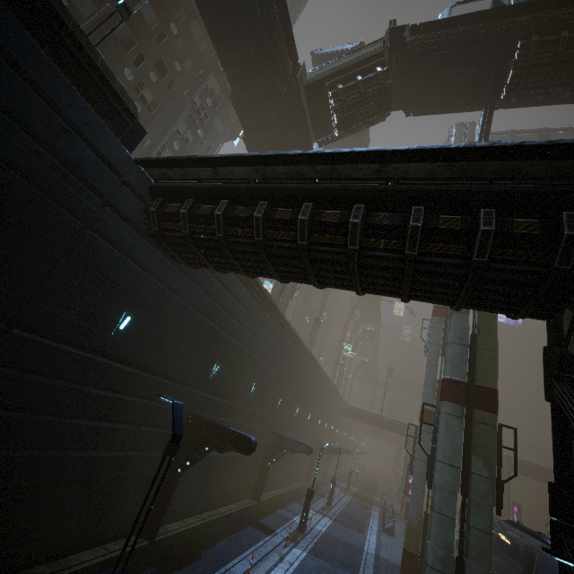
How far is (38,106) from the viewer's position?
6941 millimetres

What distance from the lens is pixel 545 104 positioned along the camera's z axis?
63.8 feet

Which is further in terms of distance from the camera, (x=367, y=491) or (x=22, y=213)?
(x=367, y=491)

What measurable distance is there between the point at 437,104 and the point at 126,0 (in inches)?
777

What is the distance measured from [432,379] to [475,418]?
11.2 m

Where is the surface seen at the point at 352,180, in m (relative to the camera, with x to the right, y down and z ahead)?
(1.75, -2.82, 7.62)

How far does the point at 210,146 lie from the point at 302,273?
25312mm

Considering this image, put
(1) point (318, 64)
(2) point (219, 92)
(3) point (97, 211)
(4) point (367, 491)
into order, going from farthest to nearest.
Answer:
(4) point (367, 491), (1) point (318, 64), (2) point (219, 92), (3) point (97, 211)

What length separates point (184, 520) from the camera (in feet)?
48.2

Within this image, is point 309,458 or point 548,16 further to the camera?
point 309,458

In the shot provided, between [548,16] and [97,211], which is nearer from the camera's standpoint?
[97,211]

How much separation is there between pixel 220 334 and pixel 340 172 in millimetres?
10642

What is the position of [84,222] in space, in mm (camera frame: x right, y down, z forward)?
(-5979, -1896, 8484)

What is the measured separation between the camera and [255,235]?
26.6 feet

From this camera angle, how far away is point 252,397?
2023cm

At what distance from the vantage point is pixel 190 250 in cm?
1019

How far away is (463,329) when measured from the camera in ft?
47.8

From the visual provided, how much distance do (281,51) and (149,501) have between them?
25851mm

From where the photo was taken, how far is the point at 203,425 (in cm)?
1331

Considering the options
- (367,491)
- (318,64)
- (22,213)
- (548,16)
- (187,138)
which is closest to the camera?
(22,213)

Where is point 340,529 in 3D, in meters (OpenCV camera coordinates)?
(4.16, 18.93, 22.39)

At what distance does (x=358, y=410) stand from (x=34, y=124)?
58.3m

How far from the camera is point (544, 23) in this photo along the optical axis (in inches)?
618
